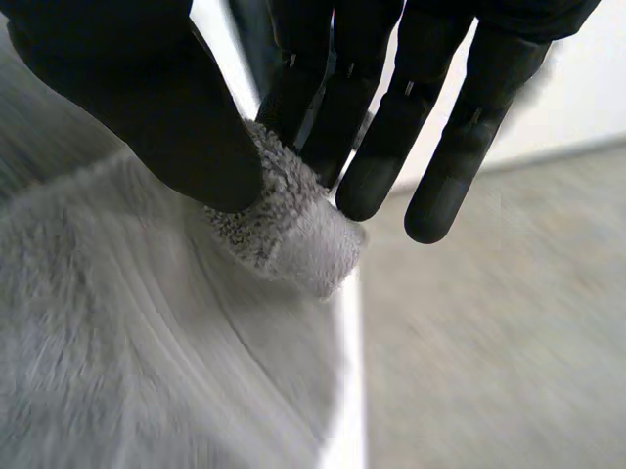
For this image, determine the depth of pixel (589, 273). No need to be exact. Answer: ~26 in
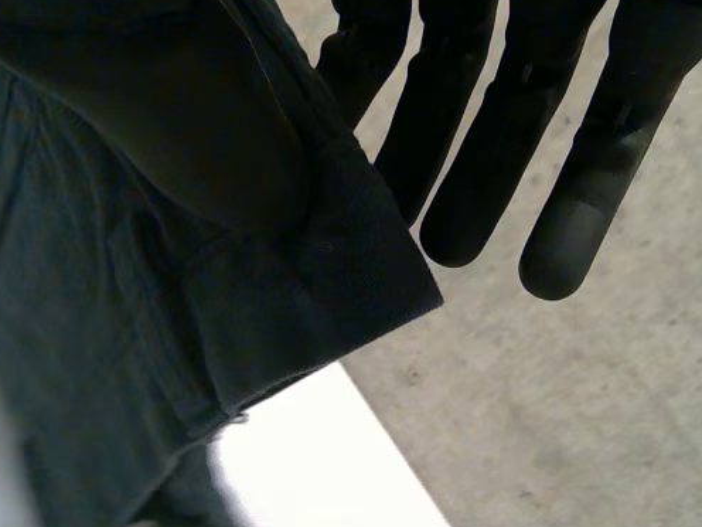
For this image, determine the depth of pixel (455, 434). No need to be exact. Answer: ~28 in
